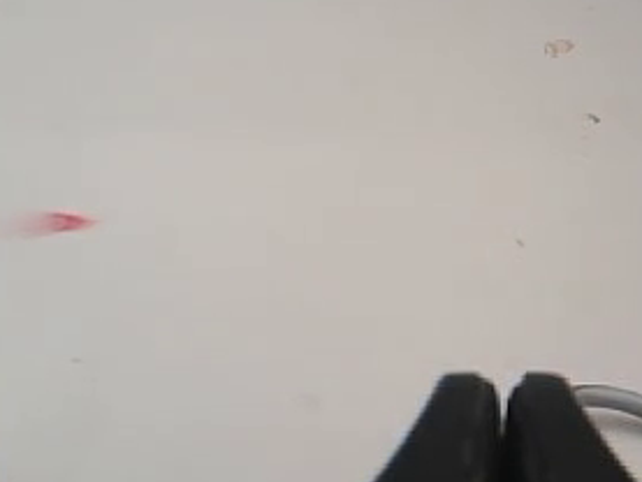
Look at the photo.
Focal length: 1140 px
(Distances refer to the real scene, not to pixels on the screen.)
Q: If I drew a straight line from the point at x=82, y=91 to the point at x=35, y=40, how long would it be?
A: 5.9 centimeters
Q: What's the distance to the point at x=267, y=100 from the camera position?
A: 52.4 centimeters
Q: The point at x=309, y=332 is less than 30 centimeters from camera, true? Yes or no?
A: no
